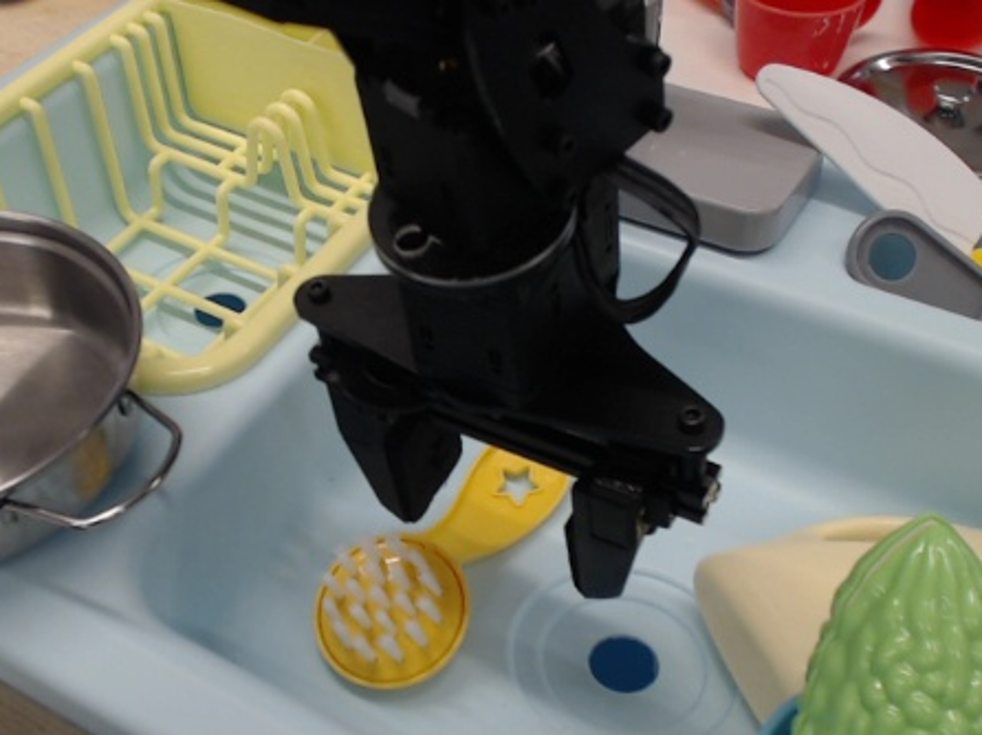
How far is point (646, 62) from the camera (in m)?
0.231
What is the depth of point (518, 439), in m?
0.299
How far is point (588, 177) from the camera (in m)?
0.237
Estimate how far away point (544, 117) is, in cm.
21.8
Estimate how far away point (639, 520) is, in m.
0.284
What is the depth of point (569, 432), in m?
0.294
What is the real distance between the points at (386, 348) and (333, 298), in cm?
2.1
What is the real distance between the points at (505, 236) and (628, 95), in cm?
3.3
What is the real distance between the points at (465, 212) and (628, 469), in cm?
7.6
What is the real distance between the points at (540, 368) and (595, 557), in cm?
5.2
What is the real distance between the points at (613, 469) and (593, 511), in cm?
1.1
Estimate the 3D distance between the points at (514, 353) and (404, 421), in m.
0.062
